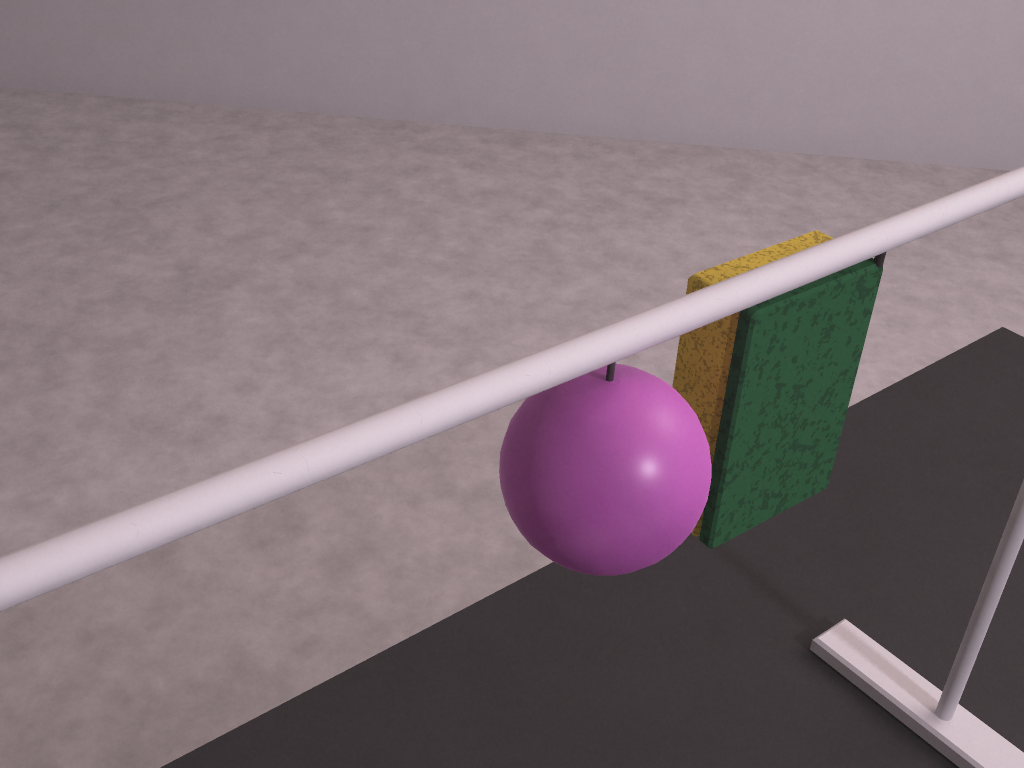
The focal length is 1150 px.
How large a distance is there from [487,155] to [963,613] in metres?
2.240

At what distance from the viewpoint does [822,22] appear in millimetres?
2736

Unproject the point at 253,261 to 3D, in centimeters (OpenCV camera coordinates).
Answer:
(-52.1, -24.7, 230.9)

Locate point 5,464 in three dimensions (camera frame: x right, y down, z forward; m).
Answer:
(-0.770, 0.122, 1.742)

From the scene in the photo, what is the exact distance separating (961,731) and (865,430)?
294 millimetres

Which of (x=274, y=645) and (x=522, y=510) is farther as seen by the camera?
(x=274, y=645)

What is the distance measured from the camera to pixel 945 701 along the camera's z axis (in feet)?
2.038

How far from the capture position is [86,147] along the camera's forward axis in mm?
2737

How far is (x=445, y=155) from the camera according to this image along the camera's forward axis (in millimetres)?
2801

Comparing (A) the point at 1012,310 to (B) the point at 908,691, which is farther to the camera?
(A) the point at 1012,310

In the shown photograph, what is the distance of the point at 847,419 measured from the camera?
883 millimetres

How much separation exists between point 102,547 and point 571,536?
118 mm

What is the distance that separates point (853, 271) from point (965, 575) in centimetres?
46.9

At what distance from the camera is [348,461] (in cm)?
24.1

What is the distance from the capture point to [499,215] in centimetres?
253.8

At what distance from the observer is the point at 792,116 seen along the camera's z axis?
2.870m

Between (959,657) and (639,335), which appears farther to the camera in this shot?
(959,657)
